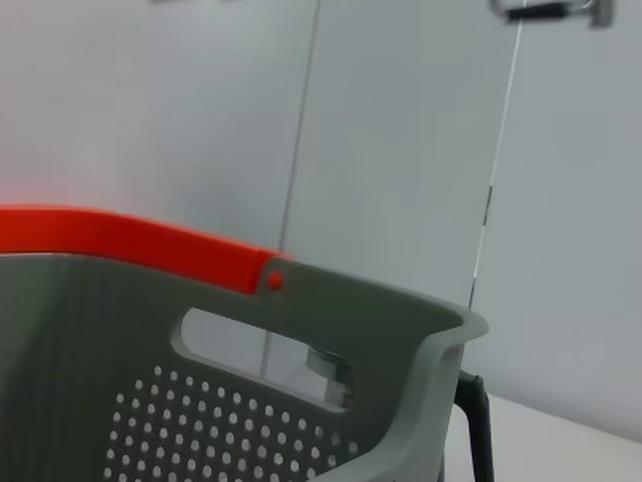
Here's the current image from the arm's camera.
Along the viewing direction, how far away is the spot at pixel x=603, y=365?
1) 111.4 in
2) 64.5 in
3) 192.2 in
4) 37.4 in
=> 4) 37.4 in
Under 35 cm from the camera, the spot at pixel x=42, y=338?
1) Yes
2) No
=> 2) No
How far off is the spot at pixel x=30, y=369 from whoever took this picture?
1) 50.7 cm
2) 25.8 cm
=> 1) 50.7 cm
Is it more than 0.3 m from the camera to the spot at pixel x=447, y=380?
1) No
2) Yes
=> 2) Yes
